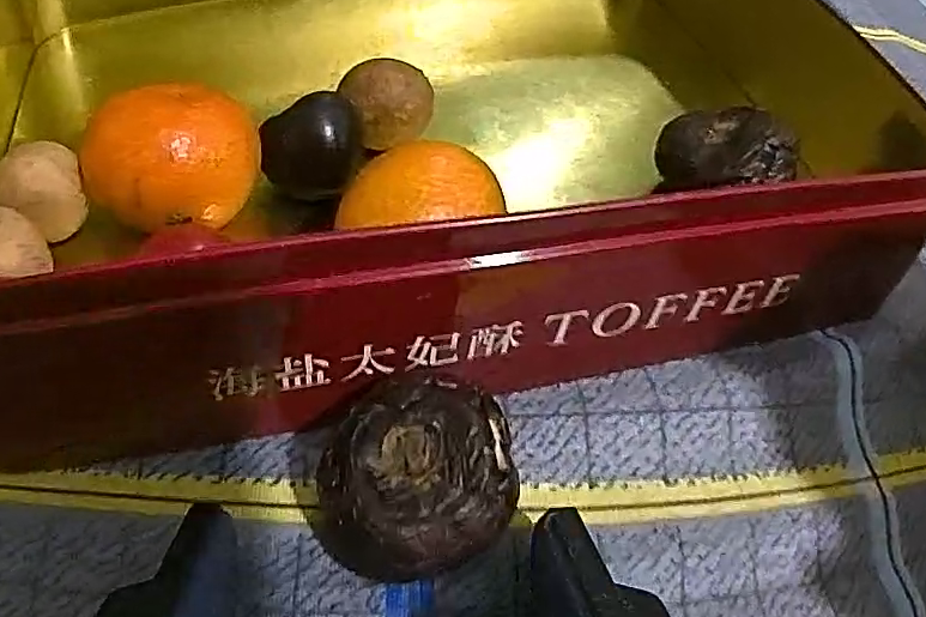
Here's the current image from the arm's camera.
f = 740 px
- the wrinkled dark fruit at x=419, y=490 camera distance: 11.6 centimeters.
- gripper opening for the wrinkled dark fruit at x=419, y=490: 3.3 centimeters.
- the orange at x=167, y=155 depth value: 15.0 centimeters.
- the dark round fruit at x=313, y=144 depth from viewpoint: 16.6 centimeters.
